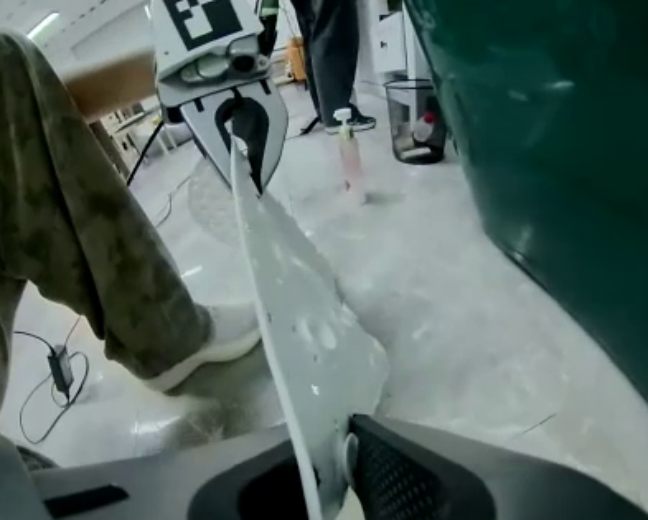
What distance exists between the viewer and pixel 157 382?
384mm

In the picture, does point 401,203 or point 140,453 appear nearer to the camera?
point 140,453

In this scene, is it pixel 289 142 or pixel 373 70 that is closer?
pixel 373 70

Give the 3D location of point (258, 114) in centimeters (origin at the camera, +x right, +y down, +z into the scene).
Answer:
(-6.6, -14.3, 23.3)

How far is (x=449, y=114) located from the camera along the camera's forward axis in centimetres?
45.2

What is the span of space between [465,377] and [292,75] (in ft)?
13.110

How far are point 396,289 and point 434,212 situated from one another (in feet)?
0.931

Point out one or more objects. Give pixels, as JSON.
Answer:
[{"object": "mat", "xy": [286, 302]}]

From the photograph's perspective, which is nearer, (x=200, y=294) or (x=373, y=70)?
(x=200, y=294)

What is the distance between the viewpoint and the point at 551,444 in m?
0.215

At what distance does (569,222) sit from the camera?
0.282 m

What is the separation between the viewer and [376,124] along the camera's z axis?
122.6 cm

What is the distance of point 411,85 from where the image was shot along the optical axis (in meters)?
0.824

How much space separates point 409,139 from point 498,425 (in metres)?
0.903

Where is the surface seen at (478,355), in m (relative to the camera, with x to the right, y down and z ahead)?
(0.257, 0.154, 0.346)

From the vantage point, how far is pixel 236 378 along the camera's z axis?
40.9cm

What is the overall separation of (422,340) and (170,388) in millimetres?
496

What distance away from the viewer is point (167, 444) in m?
0.345
